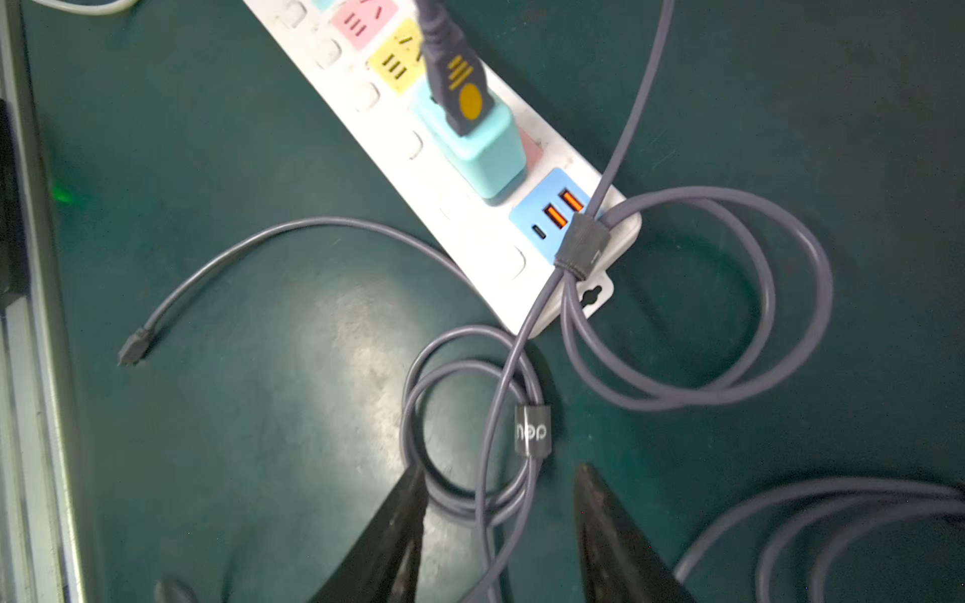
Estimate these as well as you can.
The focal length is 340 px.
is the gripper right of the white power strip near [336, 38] yes
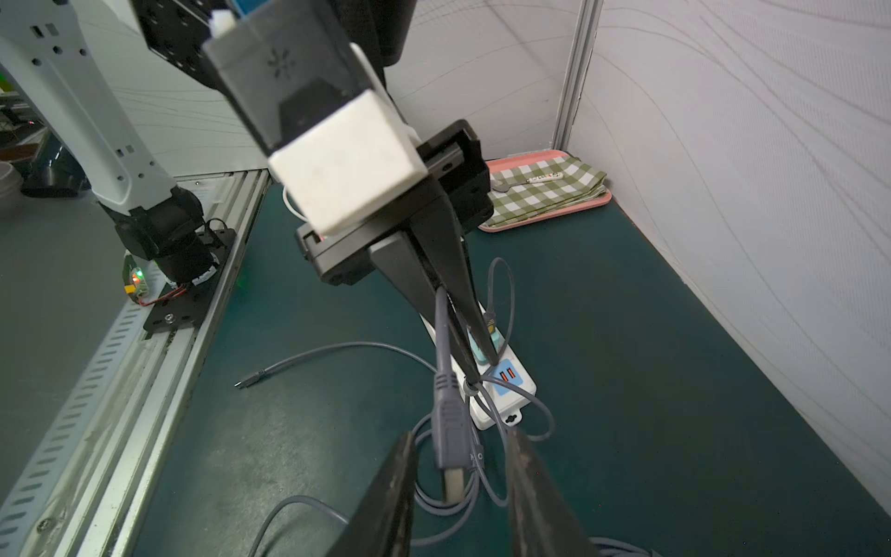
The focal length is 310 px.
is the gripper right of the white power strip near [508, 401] no
